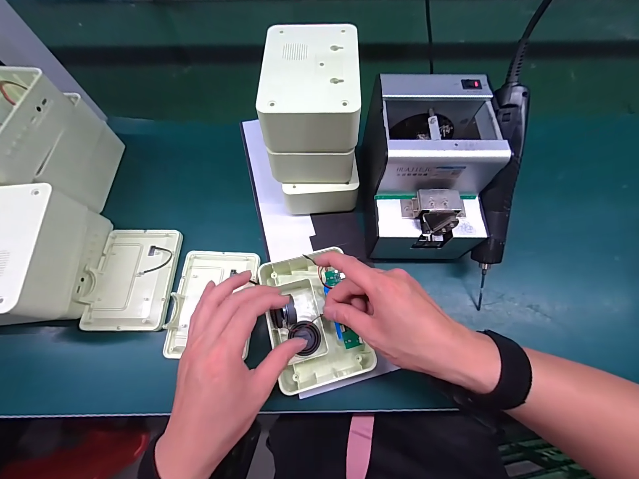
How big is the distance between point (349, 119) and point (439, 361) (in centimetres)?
23.0

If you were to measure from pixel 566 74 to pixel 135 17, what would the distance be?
977mm

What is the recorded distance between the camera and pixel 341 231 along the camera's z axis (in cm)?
38.6

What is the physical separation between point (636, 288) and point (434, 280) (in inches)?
13.01

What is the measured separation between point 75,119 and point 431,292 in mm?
524

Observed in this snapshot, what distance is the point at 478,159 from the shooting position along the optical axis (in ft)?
0.887

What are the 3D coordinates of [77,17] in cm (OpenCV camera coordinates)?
(-53.6, -49.1, 59.6)

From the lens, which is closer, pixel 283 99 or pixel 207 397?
pixel 207 397

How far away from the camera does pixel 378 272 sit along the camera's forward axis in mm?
249

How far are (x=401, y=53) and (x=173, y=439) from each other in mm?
855

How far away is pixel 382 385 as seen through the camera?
0.315 m

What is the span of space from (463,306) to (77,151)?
55.1cm

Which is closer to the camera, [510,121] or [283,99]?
[283,99]

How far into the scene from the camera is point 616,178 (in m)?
0.424

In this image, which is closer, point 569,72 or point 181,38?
point 569,72

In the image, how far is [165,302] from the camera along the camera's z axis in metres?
0.344

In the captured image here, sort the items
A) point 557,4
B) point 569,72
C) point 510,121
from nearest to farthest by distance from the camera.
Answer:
point 510,121, point 569,72, point 557,4

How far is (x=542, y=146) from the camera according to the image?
0.481 m

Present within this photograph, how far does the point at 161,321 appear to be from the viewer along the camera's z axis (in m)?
0.335

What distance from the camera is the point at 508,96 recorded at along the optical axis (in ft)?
0.964

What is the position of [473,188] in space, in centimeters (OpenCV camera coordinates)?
(18.6, -6.1, 32.7)

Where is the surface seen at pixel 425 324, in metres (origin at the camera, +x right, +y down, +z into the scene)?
(0.088, 0.070, 0.224)

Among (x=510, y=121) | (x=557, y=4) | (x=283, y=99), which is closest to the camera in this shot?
(x=283, y=99)
